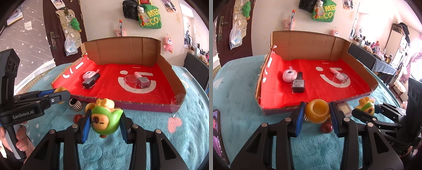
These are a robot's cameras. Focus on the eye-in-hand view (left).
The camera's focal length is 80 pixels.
The camera's distance to the green capybara toy at (105, 120) comes out to 0.085 metres.
Of the spot at pixel (158, 79) and the spot at pixel (96, 33), the lower depth value goes to the spot at pixel (158, 79).
The range from the camera to the spot at pixel (166, 95) is 0.172 metres.
Ranking the spot at pixel (133, 130) and the spot at pixel (122, 139) by depth, the farther comes out as the spot at pixel (122, 139).
From where the picture was taken, the spot at pixel (156, 110) is about 0.152 metres away.
The spot at pixel (55, 85) is at a depth of 0.226 metres.
The straight-line distance between the green capybara toy at (105, 120) and the spot at pixel (158, 79) is 0.256 metres.
